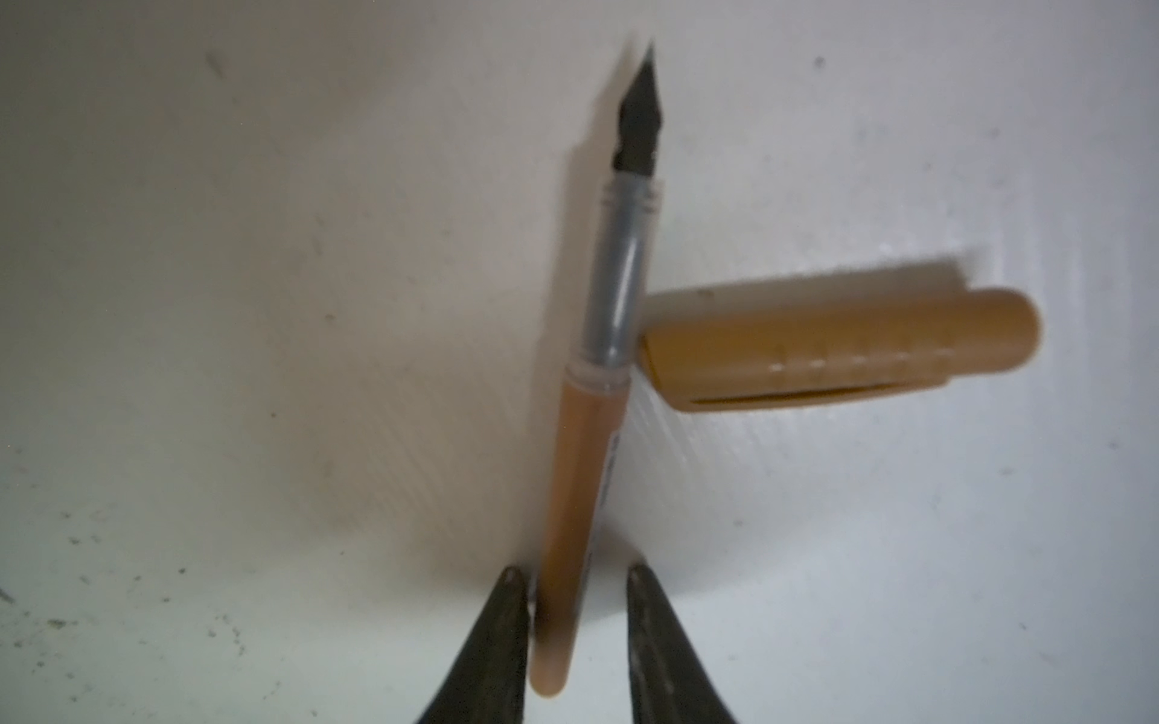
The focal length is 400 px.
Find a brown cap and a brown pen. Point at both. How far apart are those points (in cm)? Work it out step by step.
Brown cap: at (851, 350), depth ≈ 6.3 cm
Brown pen: at (593, 403), depth ≈ 7.0 cm
Gap across the image ≈ 4.1 cm
Depth gap = 7.0 - 6.3 = 0.7 cm
Straight-line distance = √(gap across the image² + depth gap²) = √(4.1² + 0.7²) = 4.2 cm
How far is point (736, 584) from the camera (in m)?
0.092
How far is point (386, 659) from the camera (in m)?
0.107
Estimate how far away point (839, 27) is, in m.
0.053
